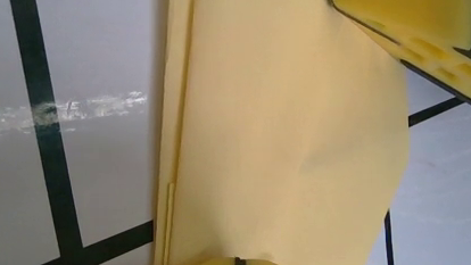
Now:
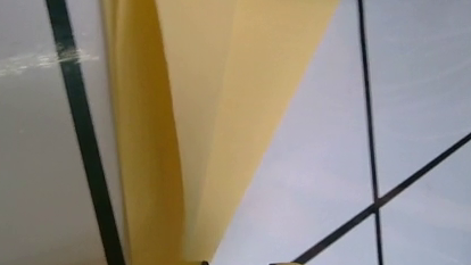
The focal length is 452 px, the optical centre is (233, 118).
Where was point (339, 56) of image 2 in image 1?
out of view
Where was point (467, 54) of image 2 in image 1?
out of view
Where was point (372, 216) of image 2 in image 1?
out of view
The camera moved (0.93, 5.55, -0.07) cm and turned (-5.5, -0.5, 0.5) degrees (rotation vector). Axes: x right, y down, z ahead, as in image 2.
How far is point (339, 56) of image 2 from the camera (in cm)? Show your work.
Same point in image 1: out of view, so can't triangulate
Depth ≈ 14.2 cm
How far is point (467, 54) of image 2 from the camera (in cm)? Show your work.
Same point in image 1: out of view, so can't triangulate
Depth ≈ 21.0 cm
